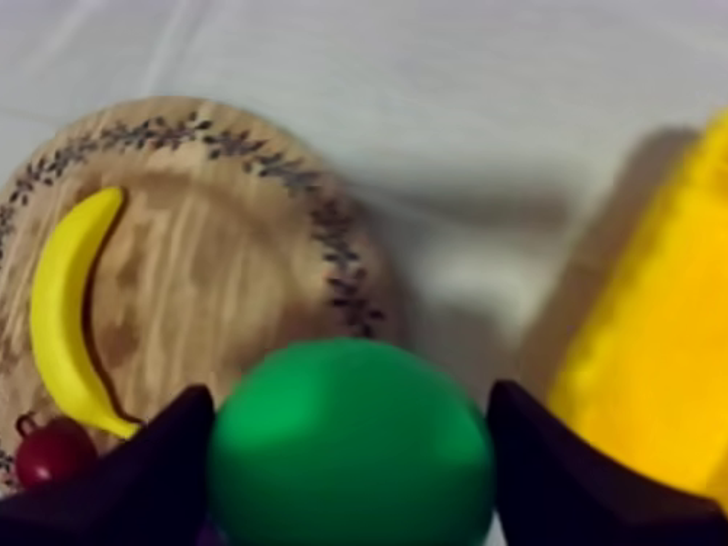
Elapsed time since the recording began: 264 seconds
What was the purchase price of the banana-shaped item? The photo cannot show that.
Estimate the camera's range to pixel (x=58, y=241). Give it in centimetres. Digits only. 29.3
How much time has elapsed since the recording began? The elapsed time is 264 seconds.
Between the board at (x=234, y=276) and pixel (x=586, y=375), which is further from where the shot was taken? board at (x=234, y=276)
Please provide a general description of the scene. A round, plate-like item with a dark leafy border rests on a pale surface and holds a yellow banana and a small red fruit-like item. In the foreground, a rounded green object sits between two dark gripper fingers. A blurry, bright yellow object is visible on the right.
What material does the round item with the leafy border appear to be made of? It appears to be wood.
